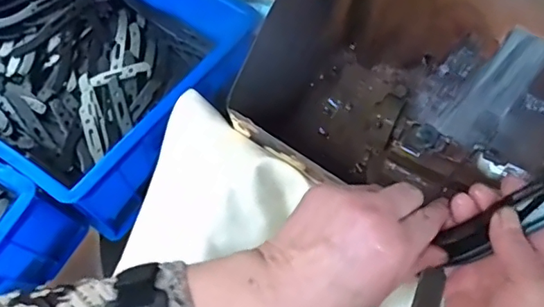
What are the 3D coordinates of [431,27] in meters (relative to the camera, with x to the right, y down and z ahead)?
(0.174, -0.137, 0.550)

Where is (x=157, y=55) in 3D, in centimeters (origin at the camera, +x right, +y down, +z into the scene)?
(-15.1, -13.0, 69.5)

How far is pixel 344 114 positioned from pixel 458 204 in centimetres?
33.4

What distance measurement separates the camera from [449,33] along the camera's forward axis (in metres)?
0.539

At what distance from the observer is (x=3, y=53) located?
685 millimetres

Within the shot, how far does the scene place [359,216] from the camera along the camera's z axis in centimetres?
30.0

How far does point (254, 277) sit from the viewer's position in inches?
11.75

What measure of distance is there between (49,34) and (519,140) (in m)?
0.628

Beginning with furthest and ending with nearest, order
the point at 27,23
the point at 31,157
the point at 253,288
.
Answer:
the point at 27,23, the point at 31,157, the point at 253,288

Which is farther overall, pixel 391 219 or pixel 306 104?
pixel 306 104

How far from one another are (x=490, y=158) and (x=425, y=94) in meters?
0.211

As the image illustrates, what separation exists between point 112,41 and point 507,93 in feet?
1.655

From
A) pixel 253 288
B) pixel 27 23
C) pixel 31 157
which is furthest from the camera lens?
pixel 27 23

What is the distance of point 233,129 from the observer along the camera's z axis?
0.473 meters

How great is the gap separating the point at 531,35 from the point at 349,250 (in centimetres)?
31.0

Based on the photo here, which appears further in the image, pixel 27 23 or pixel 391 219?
pixel 27 23

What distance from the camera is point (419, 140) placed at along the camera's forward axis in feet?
1.487

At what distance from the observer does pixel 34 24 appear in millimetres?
700

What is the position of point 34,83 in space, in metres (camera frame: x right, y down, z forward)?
(-0.306, -0.090, 0.680)

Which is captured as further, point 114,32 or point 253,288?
point 114,32

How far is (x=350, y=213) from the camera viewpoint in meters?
0.303

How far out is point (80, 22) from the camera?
713mm

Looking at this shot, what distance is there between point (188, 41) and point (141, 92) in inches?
3.71
